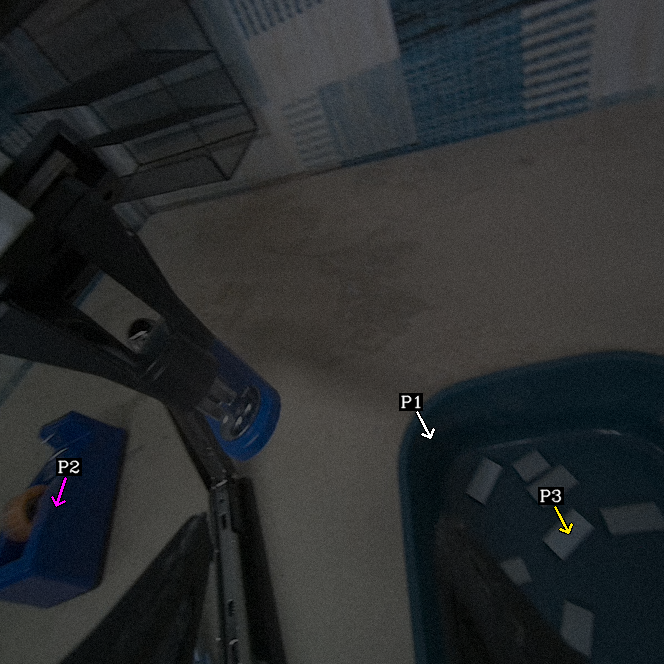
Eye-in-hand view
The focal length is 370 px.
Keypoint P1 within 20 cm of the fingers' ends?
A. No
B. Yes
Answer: B.
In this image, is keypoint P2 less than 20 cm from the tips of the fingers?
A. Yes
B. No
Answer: B.
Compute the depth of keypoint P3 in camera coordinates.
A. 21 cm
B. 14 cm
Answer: A.
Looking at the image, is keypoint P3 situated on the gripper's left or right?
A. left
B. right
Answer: B.
